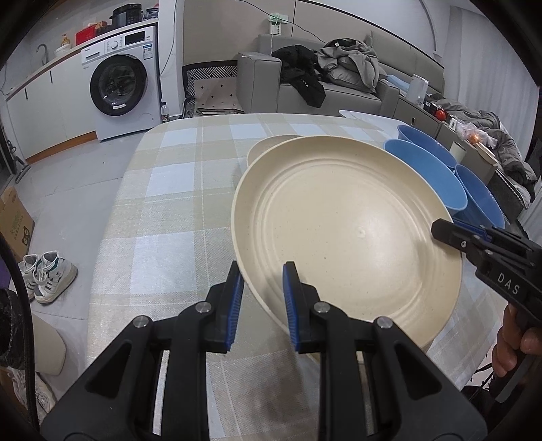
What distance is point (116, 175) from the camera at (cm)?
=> I'd say 127.1 centimetres.
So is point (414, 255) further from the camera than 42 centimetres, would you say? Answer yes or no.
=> no
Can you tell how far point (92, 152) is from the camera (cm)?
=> 149.7 centimetres or so.
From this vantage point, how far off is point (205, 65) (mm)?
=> I'd say 2055 millimetres.
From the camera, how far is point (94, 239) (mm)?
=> I'd estimate 886 millimetres.
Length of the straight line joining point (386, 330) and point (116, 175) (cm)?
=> About 171.4 centimetres apart.
